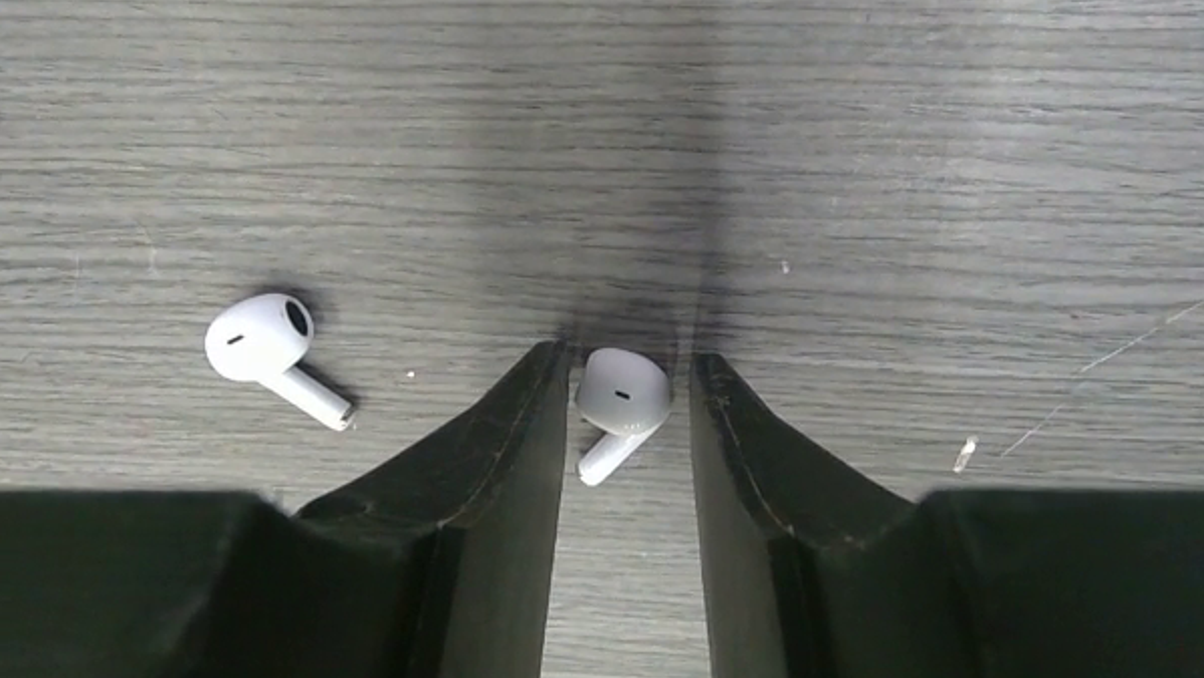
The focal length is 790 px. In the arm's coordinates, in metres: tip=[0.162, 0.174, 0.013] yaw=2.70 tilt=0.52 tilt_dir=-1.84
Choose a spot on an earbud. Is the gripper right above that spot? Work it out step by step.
Earbud: at (256, 343)
Where the gripper would land: (625, 375)
Offset right in the picture ≈ -0.066 m
Offset up in the picture ≈ 0.009 m
Picture right, in the arm's axes = (cos(yaw), sin(yaw)) = (cos(2.70), sin(2.70)) = (-0.904, 0.427)
Picture up, in the arm's axes = (-sin(yaw), cos(yaw)) = (-0.427, -0.904)
Move = offset right * picture right + offset up * picture up = -0.066 * (-0.904, 0.427) + 0.009 * (-0.427, -0.904) = (0.056, -0.036) m
Target = tip + move = (0.162, 0.174) + (0.056, -0.036) = (0.218, 0.138) m
Distance to move = sqrt(0.056^2 + (-0.036)^2) = 0.067 m
Lined up (within 0.02 m)? 0.067 >= 0.02, so no
